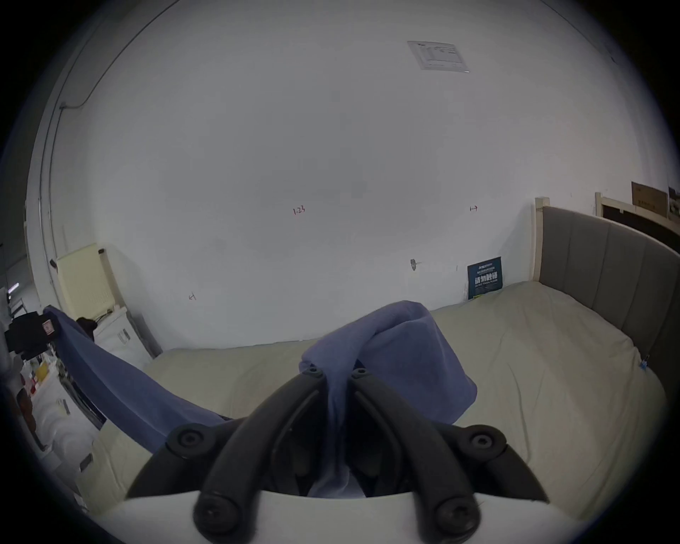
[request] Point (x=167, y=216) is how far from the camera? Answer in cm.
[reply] 64.9
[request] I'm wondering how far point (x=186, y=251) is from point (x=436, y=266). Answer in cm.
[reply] 102.0
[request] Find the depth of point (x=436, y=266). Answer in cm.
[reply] 68.7
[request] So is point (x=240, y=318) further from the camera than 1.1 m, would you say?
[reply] no
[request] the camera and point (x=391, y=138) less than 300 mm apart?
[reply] no
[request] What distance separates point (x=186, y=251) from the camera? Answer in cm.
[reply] 70.4
